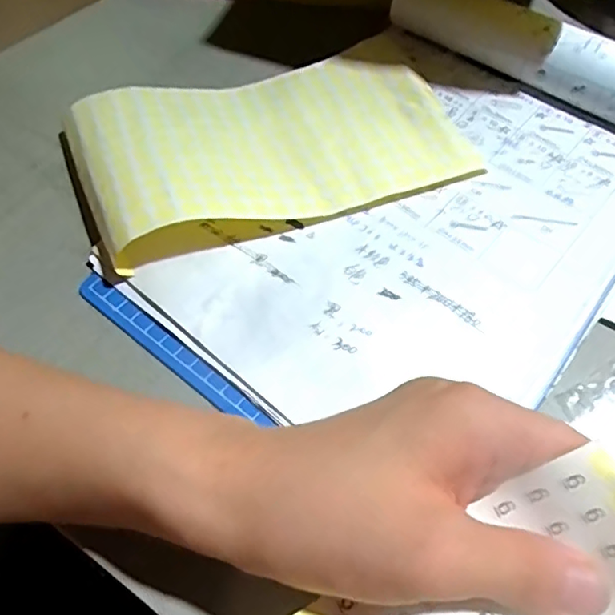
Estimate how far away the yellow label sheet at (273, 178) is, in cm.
30.5
